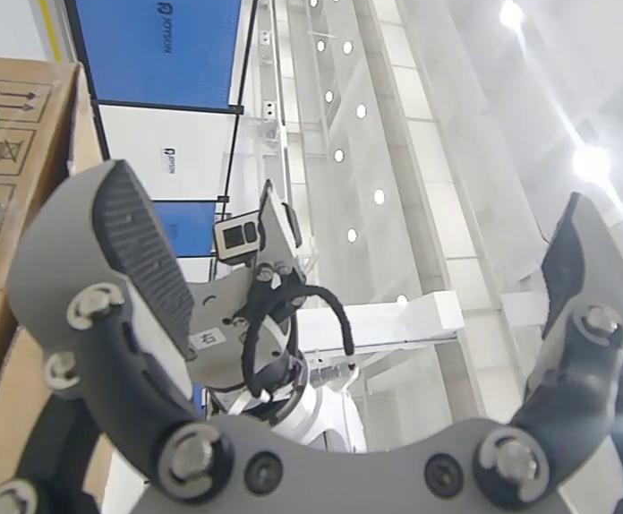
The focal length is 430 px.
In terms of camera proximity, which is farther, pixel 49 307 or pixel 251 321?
pixel 251 321

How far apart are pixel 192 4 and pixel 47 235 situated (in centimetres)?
281.6

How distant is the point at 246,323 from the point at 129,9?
2801 millimetres

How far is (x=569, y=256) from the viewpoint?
10.3 cm

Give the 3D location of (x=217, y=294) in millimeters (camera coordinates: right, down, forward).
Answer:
(-55, 21, 268)

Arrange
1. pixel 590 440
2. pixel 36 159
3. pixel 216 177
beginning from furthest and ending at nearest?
1. pixel 216 177
2. pixel 36 159
3. pixel 590 440

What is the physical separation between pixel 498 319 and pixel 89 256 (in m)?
6.222

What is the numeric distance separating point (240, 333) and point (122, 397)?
7.33 inches

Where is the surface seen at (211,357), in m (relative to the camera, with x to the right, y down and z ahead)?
(-0.057, 0.057, 0.268)

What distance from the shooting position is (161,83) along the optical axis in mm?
2959

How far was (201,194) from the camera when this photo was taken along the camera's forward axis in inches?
174.14

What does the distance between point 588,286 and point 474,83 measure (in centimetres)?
636.3

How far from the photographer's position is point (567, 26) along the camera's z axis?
4.299 meters

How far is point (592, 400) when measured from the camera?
0.224 ft

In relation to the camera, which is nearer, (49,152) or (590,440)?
(590,440)

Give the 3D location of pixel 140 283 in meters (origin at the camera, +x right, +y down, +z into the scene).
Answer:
(-0.036, 0.005, 0.096)

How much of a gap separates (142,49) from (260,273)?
9.740 feet

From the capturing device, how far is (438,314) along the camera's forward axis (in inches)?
219.65

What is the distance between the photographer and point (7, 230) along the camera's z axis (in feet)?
0.658

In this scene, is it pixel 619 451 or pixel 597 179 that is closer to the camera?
pixel 619 451

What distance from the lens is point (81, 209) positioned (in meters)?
0.091

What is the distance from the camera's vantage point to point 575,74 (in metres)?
4.340

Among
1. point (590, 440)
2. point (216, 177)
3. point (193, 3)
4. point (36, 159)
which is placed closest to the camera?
point (590, 440)
